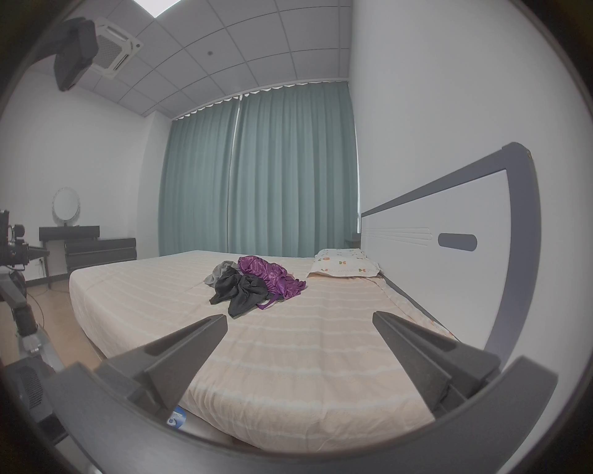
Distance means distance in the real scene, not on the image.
**Question:** Now find how far the spot at pixel (307, 179) is from the spot at pixel (400, 284). Round it.
**Answer:** roughly 159 centimetres

**Question:** How far from the camera would you say the spot at pixel (330, 120) is? Round it.
**Answer:** roughly 178 centimetres

**Question:** How far is it from the spot at pixel (257, 339) over to the spot at pixel (330, 120)? Round it.
**Answer:** roughly 234 centimetres

**Question:** I'm trying to tell which is farther from the camera, the spot at pixel (302, 287) or the spot at pixel (433, 217).
**Answer:** the spot at pixel (302, 287)

**Question:** How much extra depth does the spot at pixel (339, 191) have over the spot at pixel (400, 284)? Round it.
**Answer:** roughly 120 centimetres

